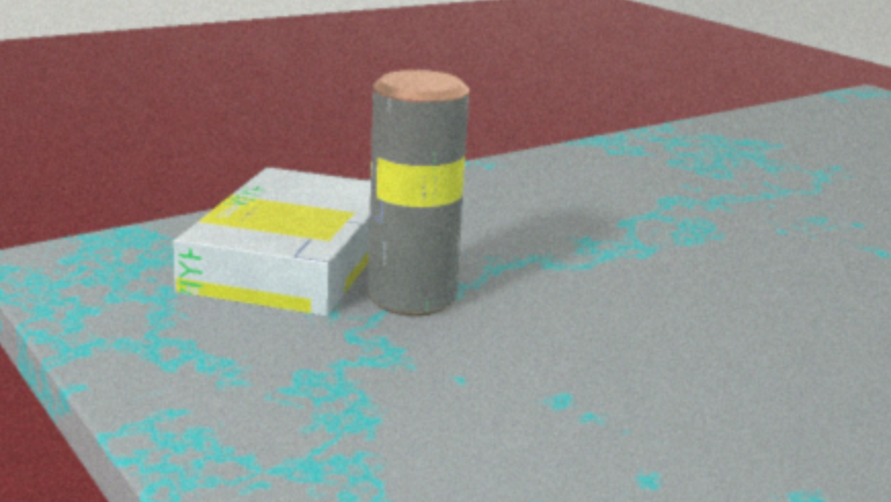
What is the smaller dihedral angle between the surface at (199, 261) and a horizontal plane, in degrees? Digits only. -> 90
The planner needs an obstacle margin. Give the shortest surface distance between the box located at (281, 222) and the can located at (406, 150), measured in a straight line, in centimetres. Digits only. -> 1.3
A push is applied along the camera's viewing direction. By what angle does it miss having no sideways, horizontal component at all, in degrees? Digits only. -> 66
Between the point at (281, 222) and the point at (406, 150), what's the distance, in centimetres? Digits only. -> 11.4
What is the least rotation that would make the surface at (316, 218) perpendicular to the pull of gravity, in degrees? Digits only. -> 0
